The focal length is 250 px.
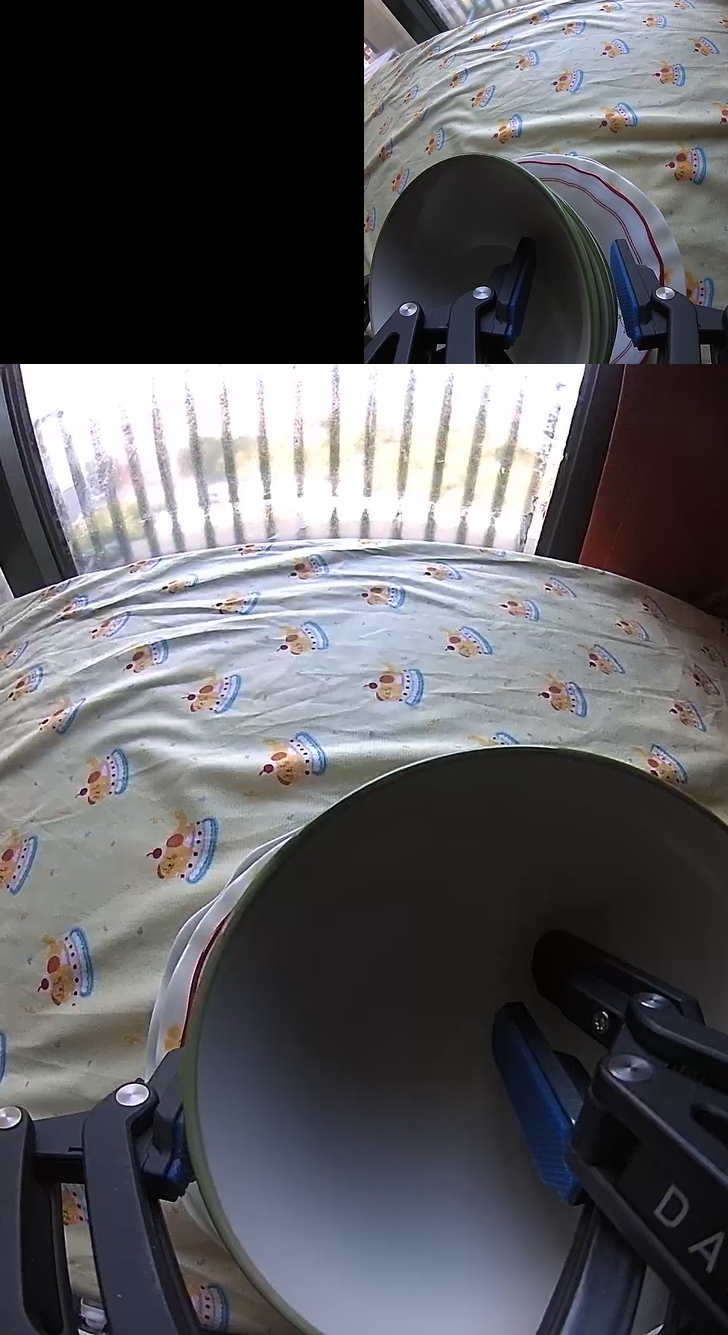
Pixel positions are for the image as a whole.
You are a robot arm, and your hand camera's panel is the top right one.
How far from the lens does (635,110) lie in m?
0.22

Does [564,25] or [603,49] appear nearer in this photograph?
[603,49]

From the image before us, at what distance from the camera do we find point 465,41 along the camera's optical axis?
15.45 inches

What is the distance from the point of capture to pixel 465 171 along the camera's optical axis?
0.10 metres

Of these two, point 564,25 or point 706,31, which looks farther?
point 564,25

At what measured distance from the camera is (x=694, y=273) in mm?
157

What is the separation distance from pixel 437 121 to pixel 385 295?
268 mm

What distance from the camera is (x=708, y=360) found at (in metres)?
0.13

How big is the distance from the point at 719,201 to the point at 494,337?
19.1cm

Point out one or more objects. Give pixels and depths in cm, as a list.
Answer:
- yellow cartoon-print cloth (696, 88): 21.0 cm

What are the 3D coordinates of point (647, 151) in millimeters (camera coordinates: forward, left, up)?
(205, -88, 27)

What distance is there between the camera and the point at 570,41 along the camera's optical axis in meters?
0.30

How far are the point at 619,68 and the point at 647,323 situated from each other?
260 millimetres

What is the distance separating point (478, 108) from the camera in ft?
0.99

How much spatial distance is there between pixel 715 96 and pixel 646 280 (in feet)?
0.70

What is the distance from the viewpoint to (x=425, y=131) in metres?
0.33

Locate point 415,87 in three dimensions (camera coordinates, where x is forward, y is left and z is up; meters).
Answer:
(0.392, 0.244, 0.172)

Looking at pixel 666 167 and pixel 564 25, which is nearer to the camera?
pixel 666 167
